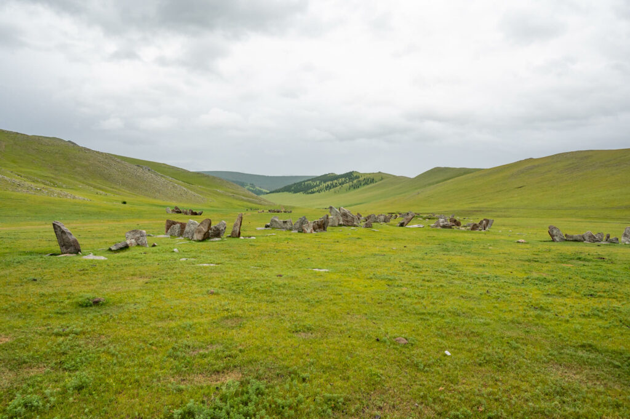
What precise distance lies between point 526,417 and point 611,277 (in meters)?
15.2

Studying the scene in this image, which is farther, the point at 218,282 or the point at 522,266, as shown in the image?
the point at 522,266

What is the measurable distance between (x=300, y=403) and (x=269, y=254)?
52.4 ft

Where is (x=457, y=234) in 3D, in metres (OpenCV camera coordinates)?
(18.71, 3.23, 39.56)

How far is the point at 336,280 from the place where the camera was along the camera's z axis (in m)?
15.4

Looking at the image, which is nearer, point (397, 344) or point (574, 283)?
point (397, 344)

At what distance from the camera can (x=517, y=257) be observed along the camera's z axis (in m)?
22.4

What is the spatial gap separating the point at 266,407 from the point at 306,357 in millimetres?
1889

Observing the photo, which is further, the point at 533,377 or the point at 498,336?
the point at 498,336

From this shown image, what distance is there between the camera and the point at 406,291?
44.7 feet

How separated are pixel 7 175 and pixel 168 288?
8939 centimetres

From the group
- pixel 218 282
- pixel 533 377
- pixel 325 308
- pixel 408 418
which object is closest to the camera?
pixel 408 418

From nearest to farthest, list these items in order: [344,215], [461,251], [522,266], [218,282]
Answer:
[218,282]
[522,266]
[461,251]
[344,215]

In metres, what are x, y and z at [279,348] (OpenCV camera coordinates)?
(-1.00, 3.92, 8.48)

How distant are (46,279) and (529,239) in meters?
42.1

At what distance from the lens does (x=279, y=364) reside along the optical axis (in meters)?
7.79

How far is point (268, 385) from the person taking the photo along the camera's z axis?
700cm

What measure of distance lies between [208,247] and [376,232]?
21.7m

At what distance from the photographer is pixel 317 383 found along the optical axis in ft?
23.3

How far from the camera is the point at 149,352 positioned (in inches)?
318

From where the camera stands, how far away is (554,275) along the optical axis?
17047 millimetres

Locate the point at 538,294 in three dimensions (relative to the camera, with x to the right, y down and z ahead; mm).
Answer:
(10166, 3859, 13688)

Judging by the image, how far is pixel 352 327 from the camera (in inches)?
394
